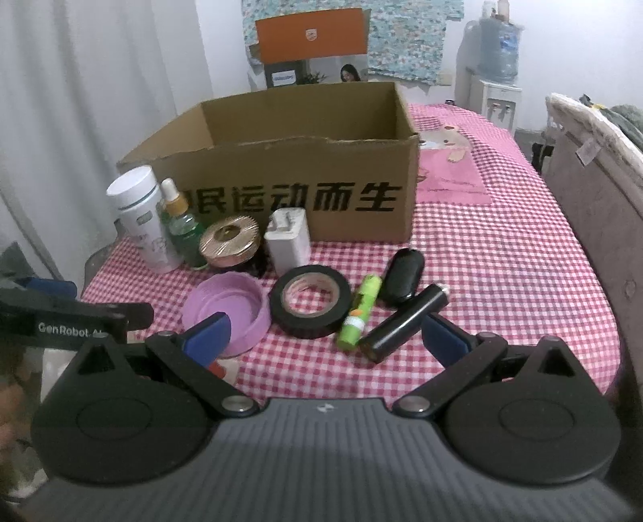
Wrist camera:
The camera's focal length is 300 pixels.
- measured depth of point (187, 12): 105.2 cm
- Euclidean point (470, 256)–point (99, 202): 142.2 cm
- cardboard box (x, y): (280, 193)
